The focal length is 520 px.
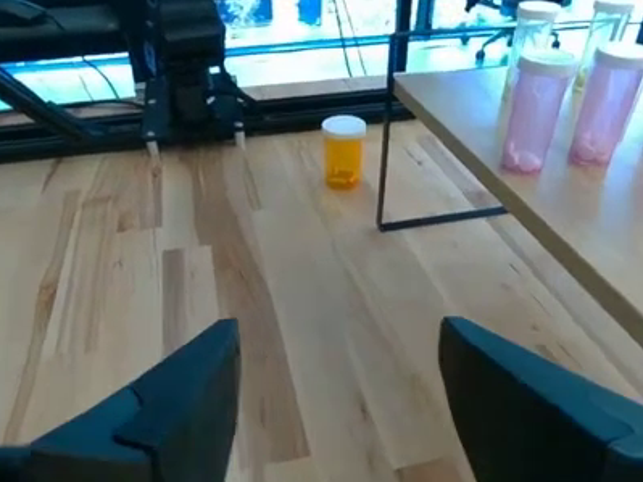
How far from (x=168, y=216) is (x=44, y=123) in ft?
0.711

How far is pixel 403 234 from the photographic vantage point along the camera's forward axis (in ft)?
1.617

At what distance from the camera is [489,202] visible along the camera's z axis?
539 millimetres

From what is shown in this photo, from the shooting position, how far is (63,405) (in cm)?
33.2

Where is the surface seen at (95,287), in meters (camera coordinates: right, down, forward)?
(-0.188, 0.039, 0.426)

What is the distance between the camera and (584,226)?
0.252 metres

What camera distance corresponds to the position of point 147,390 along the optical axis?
0.232 feet

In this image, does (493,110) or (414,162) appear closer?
(493,110)

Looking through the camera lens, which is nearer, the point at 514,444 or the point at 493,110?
the point at 514,444

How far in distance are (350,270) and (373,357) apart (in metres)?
0.098

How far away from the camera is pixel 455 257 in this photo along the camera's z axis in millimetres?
464

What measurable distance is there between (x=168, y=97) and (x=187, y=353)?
23.66 inches

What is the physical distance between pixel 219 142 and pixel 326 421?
0.415 metres

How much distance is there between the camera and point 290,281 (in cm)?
43.7

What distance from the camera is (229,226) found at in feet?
1.642

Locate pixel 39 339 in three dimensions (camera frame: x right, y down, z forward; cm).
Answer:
(-21.1, 7.3, 37.8)

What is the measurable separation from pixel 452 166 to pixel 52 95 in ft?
2.014

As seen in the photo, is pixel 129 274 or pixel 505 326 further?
pixel 129 274

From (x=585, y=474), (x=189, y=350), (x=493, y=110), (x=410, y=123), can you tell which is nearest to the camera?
(x=585, y=474)

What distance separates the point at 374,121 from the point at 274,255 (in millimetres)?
307

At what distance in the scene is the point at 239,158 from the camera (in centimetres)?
61.0

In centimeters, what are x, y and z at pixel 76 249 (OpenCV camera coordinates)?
(-22.5, 0.7, 46.9)

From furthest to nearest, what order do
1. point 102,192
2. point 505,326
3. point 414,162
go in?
point 414,162
point 102,192
point 505,326
